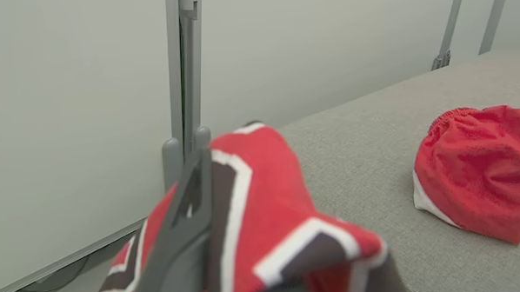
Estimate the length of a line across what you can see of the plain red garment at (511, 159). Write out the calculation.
True span ~ 13.3 cm
Endpoints: (503, 240), (516, 109)
Span in the image = sqrt((516 - 503)**2 + (240 - 109)**2) = 132 px
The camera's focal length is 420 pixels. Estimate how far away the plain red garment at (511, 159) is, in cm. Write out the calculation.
Distance from the camera = focal length * true span / span in the image = 420 * 13.3 / 132 = 42.3 cm
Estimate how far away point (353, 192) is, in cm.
50.2
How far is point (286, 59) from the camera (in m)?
0.979
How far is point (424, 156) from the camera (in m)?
0.465
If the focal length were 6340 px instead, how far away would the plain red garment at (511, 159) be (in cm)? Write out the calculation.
Distance from the camera = focal length * true span / span in the image = 6340 * 13.3 / 132 = 638.8 cm
